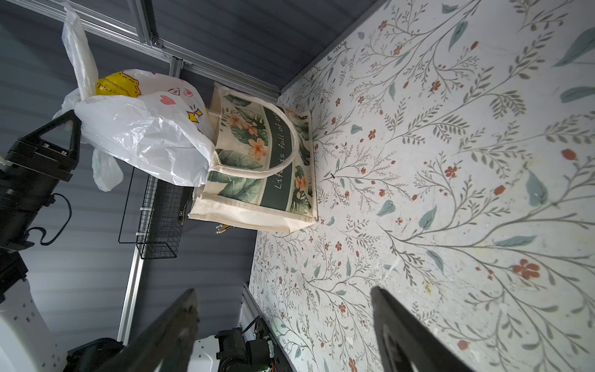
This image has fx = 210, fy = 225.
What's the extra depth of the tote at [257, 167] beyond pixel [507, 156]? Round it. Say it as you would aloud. Nineteen centimetres.
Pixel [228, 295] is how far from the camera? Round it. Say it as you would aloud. Eighty-one centimetres.
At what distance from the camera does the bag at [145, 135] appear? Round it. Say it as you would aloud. Thirty-four centimetres.
